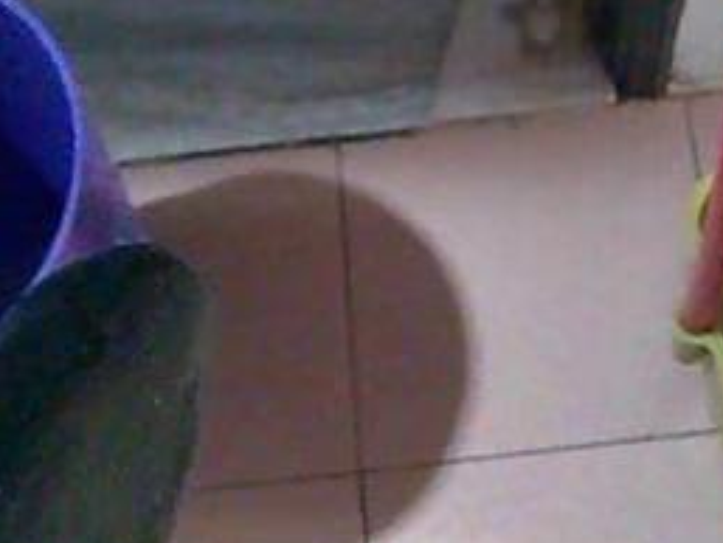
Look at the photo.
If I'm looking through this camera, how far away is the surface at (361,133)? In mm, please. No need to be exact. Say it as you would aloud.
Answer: nine hundred twenty-six millimetres
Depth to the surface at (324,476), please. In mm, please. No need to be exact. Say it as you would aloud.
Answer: eight hundred thirty-five millimetres
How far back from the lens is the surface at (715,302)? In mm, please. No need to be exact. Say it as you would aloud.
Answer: six hundred sixty-seven millimetres
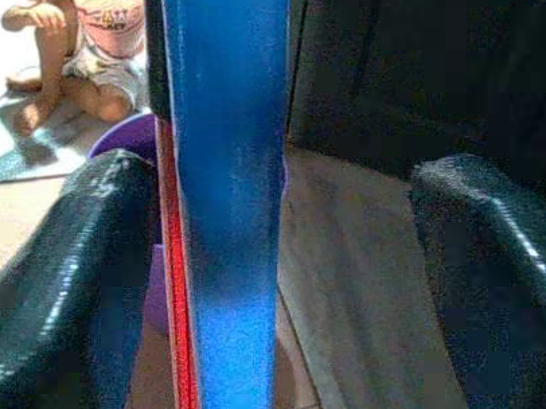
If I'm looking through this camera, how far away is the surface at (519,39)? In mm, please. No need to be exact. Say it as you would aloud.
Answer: eight hundred seventy-eight millimetres
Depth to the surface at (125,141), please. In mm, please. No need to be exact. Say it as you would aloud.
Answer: eight hundred three millimetres
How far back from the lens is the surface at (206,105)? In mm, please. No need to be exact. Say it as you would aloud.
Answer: eighty-five millimetres
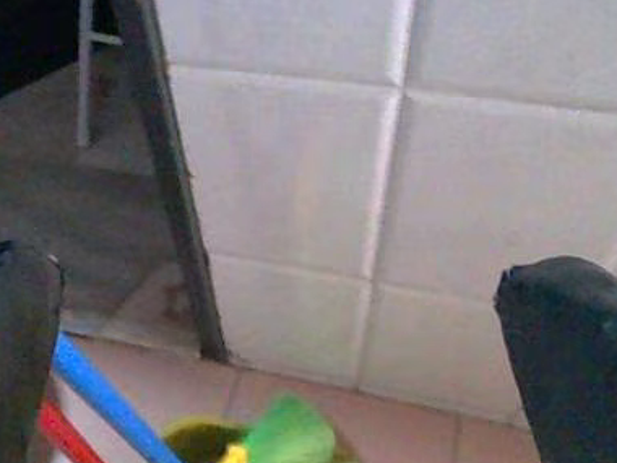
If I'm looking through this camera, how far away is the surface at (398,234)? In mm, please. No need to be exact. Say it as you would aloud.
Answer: six hundred five millimetres
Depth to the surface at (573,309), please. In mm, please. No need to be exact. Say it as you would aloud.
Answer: eighty-three millimetres
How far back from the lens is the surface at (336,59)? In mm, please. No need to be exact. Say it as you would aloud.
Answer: four hundred sixty-six millimetres
